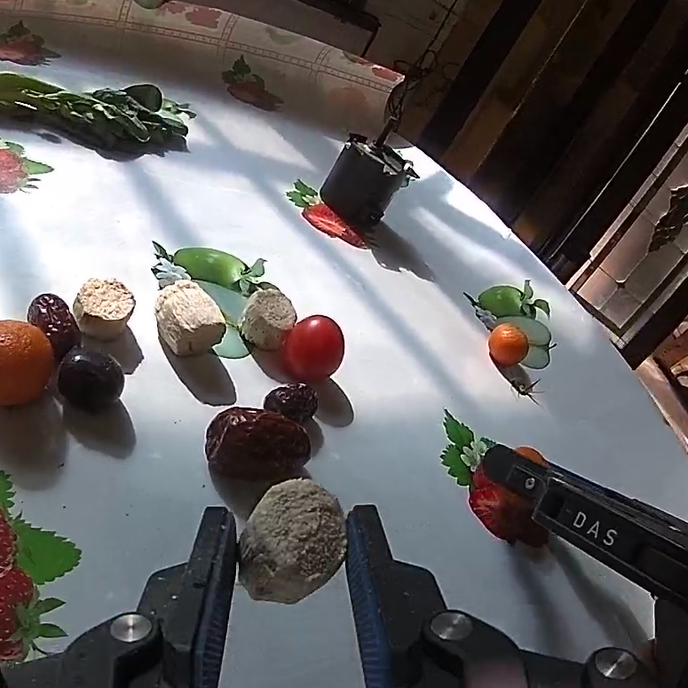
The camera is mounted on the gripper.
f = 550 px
<question>If the wrist camera rolled 180 degrees about its lens axis, on which side of the bigger orange located at (x=9, y=363) would the smooth red tomato located at (x=315, y=347) appear, right or left?</question>
<answer>left</answer>
<question>If your gaze crosses the photo side to side and lands on the bigger orange located at (x=9, y=363) later than the smooth red tomato located at (x=315, y=347), which edge is it heading toward, left or right?</question>
<answer>left</answer>
